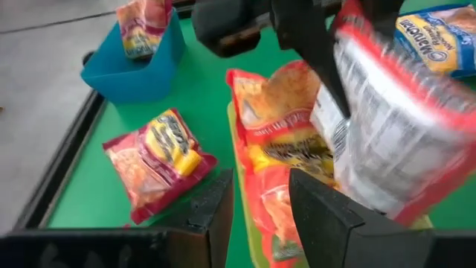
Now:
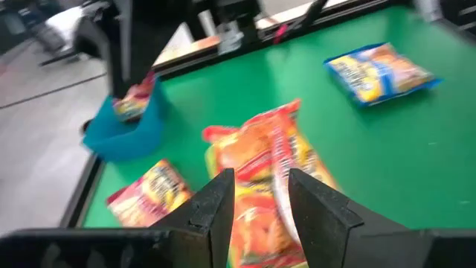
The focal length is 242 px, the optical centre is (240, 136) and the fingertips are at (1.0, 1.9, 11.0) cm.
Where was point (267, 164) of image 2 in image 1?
[298, 127]
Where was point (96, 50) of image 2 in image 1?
out of view
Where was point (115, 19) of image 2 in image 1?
out of view
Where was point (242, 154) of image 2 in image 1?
[267, 108]
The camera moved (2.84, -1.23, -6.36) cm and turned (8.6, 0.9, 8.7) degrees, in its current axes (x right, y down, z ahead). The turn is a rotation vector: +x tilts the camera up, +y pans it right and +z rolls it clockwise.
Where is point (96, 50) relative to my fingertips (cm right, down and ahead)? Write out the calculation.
In image 1: out of view, so can't triangulate
Estimated depth ≈ 25.1 cm
Right of the camera ≈ -15.1 cm
Down from the camera ≈ -9.0 cm
From the fingertips = (right, down, depth) − fingertips = (-15.1, -9.0, 25.1) − (1.0, 1.9, 11.0) = (-16.1, -10.9, 14.1) cm
Between the fingers? no
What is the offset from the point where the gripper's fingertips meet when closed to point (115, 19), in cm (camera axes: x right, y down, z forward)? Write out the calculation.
In image 1: out of view, so can't triangulate
Estimated depth ≈ 21.8 cm
Right of the camera ≈ -11.4 cm
Down from the camera ≈ -10.6 cm
From the fingertips = (right, down, depth) − fingertips = (-11.4, -10.6, 21.8) − (1.0, 1.9, 11.0) = (-12.4, -12.5, 10.8) cm
Between the fingers? no
